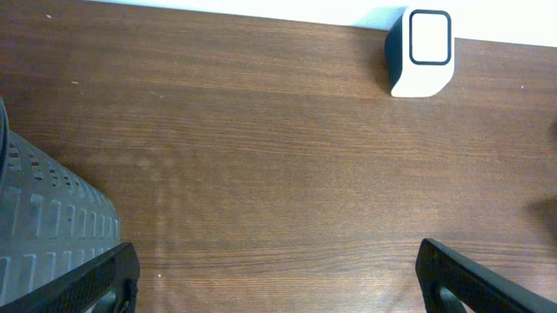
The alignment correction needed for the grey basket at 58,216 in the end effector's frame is 0.159 metres left and 0.056 metres down.
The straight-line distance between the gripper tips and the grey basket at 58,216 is 0.192 metres.
